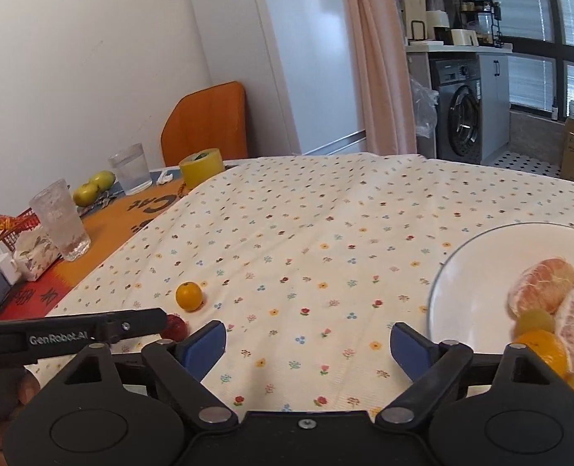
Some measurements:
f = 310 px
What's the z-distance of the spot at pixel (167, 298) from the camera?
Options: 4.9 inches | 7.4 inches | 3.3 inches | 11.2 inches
11.2 inches

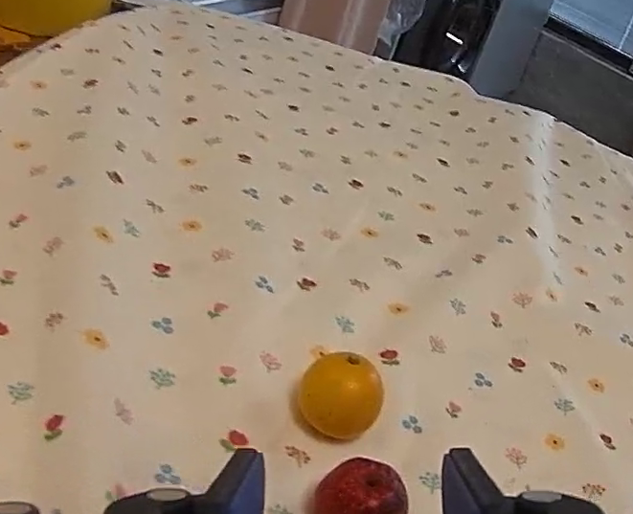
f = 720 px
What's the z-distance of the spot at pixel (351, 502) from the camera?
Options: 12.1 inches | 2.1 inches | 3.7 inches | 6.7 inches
6.7 inches

